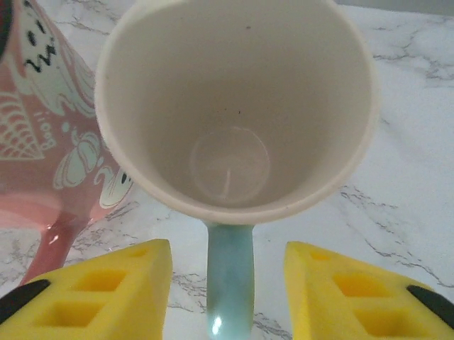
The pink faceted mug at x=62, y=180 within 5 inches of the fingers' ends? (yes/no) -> yes
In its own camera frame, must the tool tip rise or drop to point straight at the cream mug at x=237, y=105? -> up
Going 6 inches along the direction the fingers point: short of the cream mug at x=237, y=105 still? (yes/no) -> no
